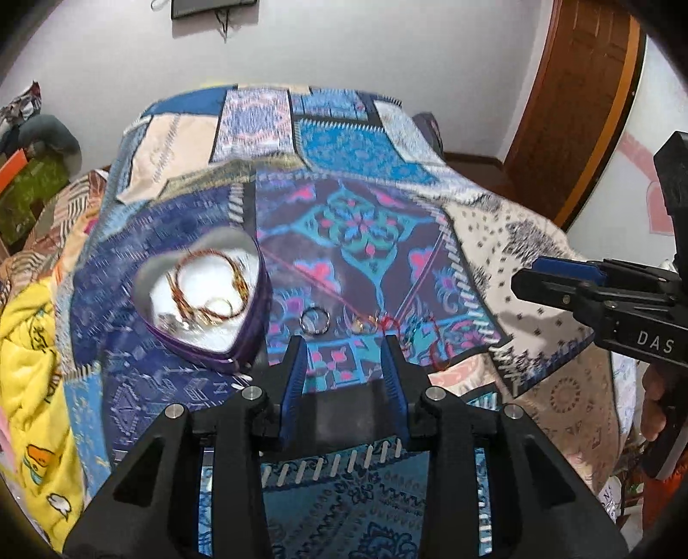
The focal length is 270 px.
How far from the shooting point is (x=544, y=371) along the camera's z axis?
15.7 centimetres

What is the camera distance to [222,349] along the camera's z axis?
133 mm

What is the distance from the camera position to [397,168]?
1.584 feet

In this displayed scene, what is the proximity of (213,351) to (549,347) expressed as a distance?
0.250 meters

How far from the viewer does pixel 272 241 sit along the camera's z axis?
21.5 cm

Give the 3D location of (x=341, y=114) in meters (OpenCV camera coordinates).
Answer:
(-0.009, -0.400, 0.561)

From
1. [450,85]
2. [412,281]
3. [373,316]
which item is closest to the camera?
[373,316]

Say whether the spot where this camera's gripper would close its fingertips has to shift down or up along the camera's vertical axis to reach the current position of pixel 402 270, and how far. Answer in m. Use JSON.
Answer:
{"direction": "up", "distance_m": 0.040}

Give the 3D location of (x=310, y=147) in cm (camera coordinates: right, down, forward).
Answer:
(-7.0, -26.2, 48.9)

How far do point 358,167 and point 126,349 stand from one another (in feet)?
1.440

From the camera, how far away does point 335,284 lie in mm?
205

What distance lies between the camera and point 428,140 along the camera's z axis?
51.21 inches

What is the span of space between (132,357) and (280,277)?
0.442 feet

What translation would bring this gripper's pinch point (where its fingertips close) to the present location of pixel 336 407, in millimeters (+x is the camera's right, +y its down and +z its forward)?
(-5, 47, 20)

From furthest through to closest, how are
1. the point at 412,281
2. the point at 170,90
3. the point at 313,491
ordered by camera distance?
the point at 170,90, the point at 412,281, the point at 313,491

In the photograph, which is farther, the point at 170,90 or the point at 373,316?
the point at 170,90

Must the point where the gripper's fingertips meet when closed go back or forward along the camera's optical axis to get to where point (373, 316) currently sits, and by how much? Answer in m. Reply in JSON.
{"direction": "forward", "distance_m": 0.071}

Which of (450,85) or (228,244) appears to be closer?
(228,244)

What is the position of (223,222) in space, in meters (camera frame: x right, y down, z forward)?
(-0.109, -0.049, 0.216)

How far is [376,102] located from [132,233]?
67.6 cm

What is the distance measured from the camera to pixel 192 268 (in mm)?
165

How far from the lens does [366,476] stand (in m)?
0.120

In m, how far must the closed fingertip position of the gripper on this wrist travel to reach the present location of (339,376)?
0.047

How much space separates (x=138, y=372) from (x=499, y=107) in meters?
2.254

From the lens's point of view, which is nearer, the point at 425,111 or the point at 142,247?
the point at 142,247

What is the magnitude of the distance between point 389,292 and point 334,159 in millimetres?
342

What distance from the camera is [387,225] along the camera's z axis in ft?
0.786
